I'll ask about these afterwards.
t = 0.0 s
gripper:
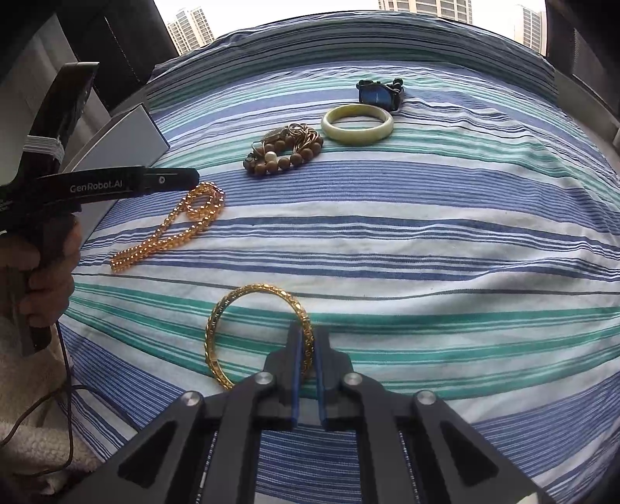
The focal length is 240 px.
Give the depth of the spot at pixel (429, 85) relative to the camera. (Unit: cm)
About 25.9 cm.

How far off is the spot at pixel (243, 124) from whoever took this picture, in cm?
About 27.9 cm.

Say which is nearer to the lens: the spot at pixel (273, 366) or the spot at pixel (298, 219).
The spot at pixel (273, 366).

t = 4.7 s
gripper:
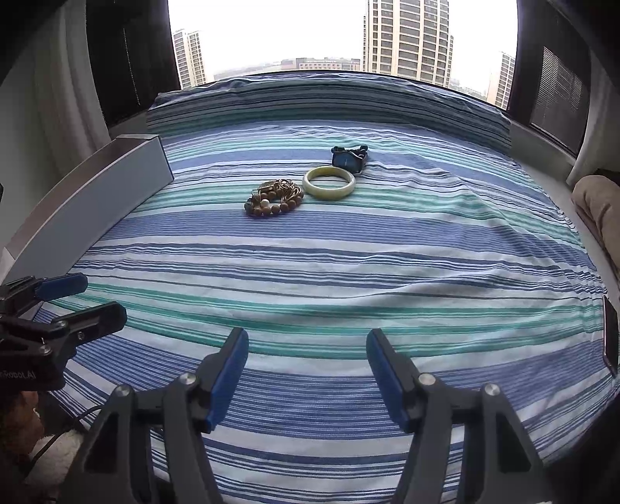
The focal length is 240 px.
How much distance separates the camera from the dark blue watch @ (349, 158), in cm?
About 33.8 cm.

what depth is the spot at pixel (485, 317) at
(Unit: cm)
About 19.1 cm.

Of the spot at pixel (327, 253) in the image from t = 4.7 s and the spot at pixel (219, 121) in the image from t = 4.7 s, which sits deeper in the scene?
The spot at pixel (219, 121) in the image from t = 4.7 s.

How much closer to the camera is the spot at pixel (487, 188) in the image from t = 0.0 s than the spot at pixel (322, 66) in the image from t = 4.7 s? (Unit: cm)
42.9 cm.

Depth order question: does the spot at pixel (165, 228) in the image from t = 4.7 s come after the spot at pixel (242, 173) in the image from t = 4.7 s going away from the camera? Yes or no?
No.

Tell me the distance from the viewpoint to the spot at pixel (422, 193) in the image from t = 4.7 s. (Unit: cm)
About 32.4 cm.

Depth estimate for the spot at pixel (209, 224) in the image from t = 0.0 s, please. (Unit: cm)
About 19.2 cm.

